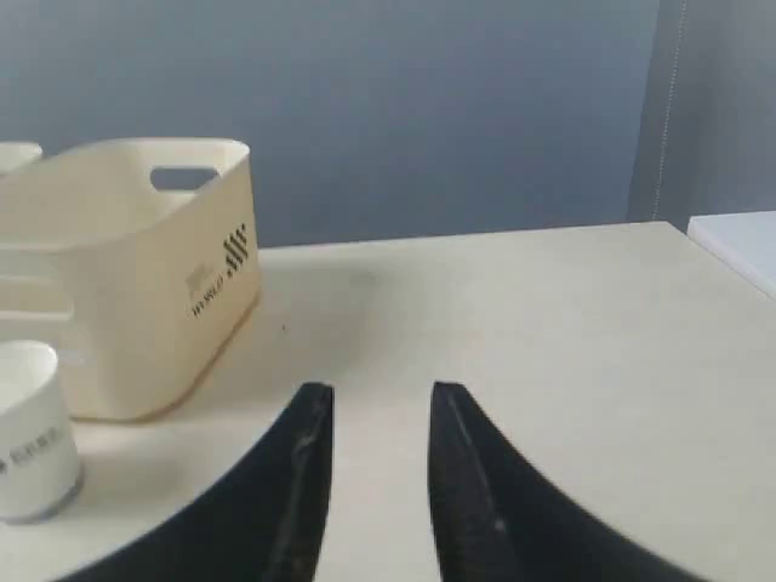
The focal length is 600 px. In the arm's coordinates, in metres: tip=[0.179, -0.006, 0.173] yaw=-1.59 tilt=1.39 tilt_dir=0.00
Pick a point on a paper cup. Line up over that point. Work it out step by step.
Paper cup: at (35, 429)
Where the gripper would land: below the image
Gap right in the image ≈ -0.208 m
Gap up in the image ≈ 0.161 m
Image right, in the arm's axes = (cos(yaw), sin(yaw)) = (cos(-1.59), sin(-1.59)) = (-0.019, -1.000)
Image up, in the arm's axes = (-sin(yaw), cos(yaw)) = (1.000, -0.019)
Move = gap right · image right + gap up · image up = -0.208 · (-0.019, -1.000) + 0.161 · (1.000, -0.019) = (0.165, 0.205) m
Target = tip + move = (0.179, -0.006) + (0.165, 0.205) = (0.344, 0.199) m
Length of the move = √(0.165² + 0.205²) = 0.263 m
Lined up before moving (within 0.02 m)? 0.263 ≥ 0.02, so no
